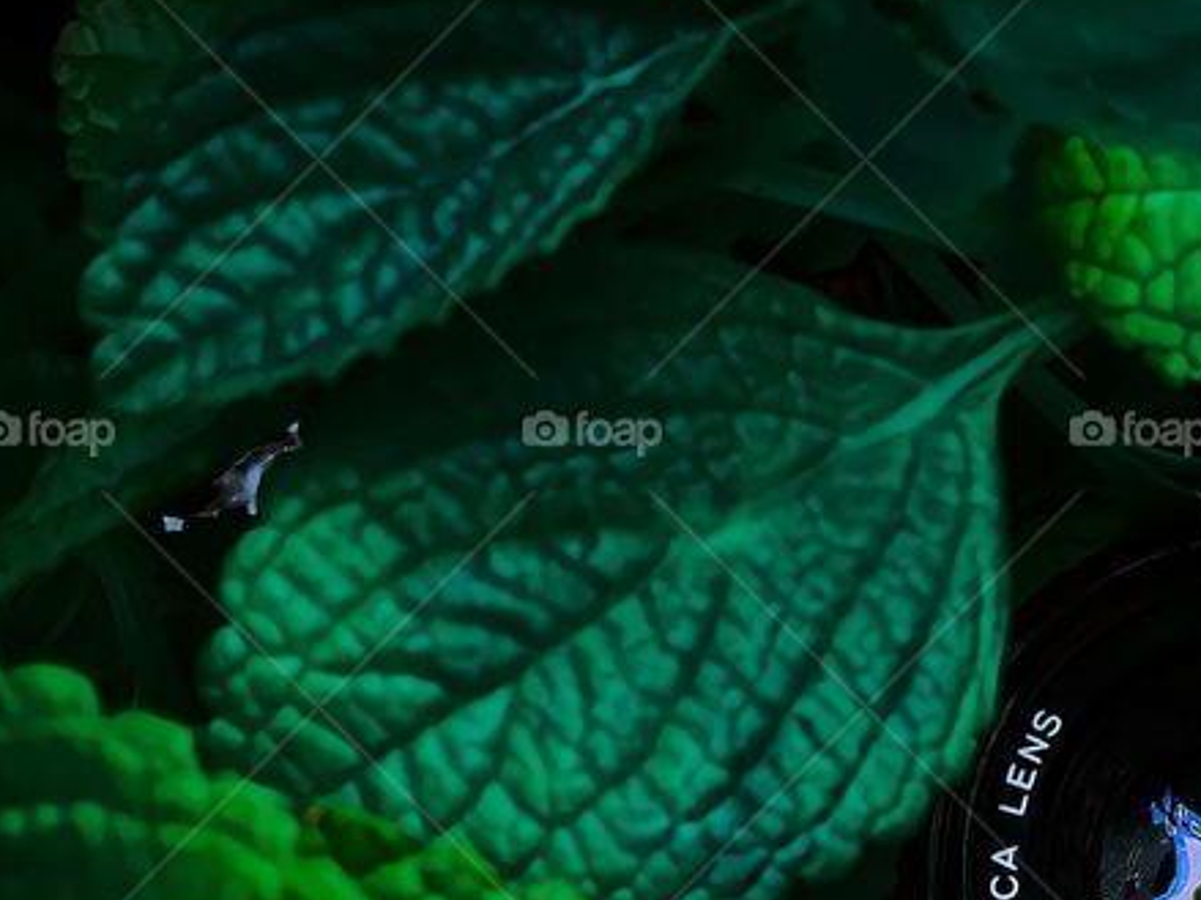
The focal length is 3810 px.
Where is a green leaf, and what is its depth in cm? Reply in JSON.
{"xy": [638, 584], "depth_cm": 28.6}
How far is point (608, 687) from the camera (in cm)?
28.4
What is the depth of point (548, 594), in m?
0.284
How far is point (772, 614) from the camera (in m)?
0.288
